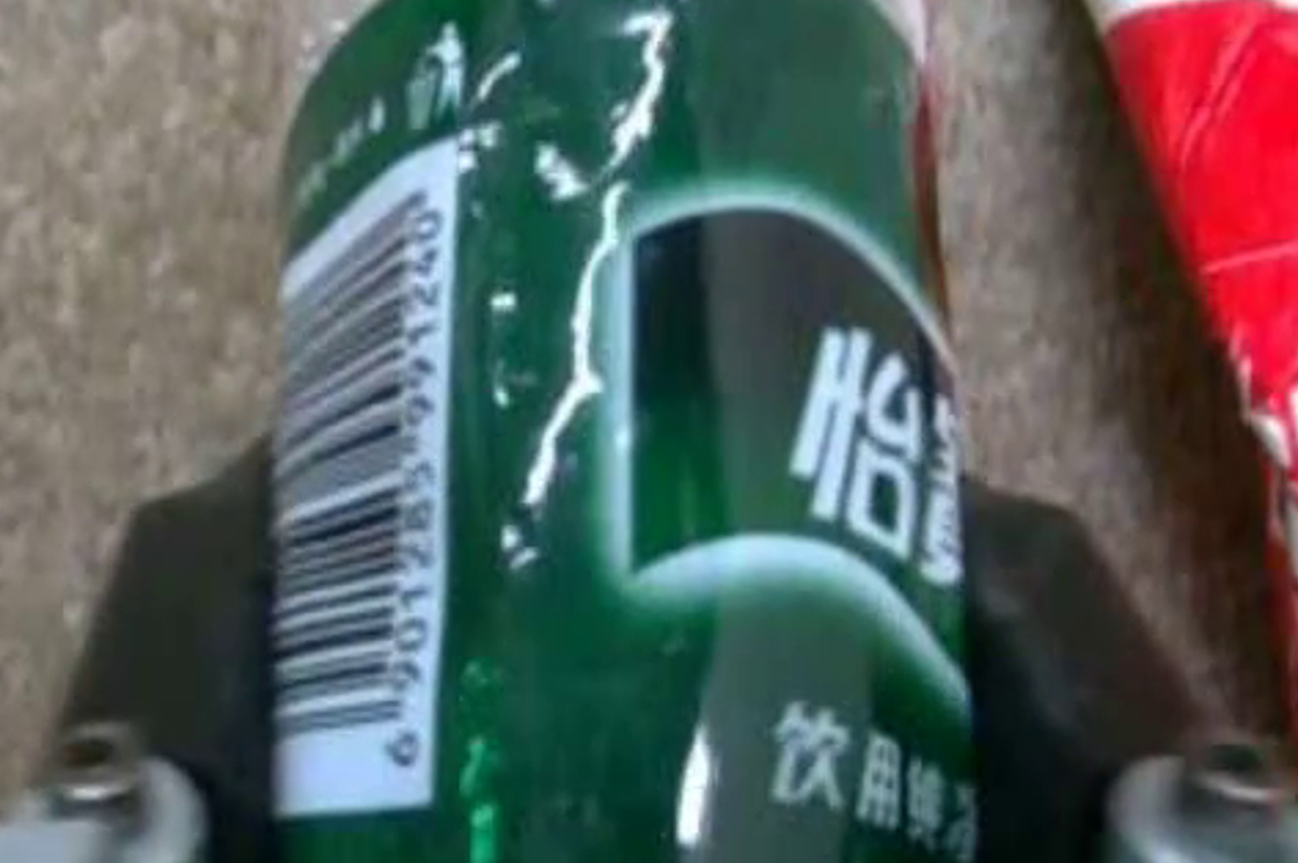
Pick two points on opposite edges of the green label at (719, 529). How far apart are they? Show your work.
Real size: about 4.9 cm
Opposite edges: (277, 533), (959, 527)
Apparent size = sqrt((959 - 277)^2 + (533 - 527)^2) = 682 px
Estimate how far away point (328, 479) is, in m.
0.095
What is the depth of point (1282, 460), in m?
0.133
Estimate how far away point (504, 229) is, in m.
0.091
